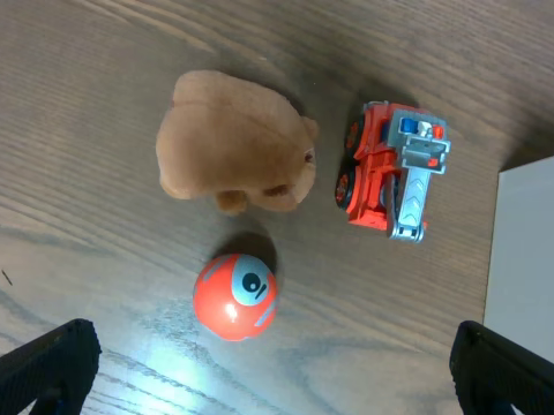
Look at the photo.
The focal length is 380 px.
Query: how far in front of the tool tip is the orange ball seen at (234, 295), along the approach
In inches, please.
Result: Still 4.6 in.
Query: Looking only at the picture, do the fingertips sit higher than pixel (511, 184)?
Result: No.
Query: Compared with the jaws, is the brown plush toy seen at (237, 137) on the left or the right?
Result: Hmm, left.
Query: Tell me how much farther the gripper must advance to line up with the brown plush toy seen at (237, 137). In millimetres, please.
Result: 140 mm ahead.
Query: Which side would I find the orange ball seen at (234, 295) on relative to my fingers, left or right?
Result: Left, no doubt.
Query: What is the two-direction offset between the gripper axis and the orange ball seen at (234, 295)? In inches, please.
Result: Go 0.8 in to the left and 3.2 in down.
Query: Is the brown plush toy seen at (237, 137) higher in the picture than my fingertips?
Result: Yes.
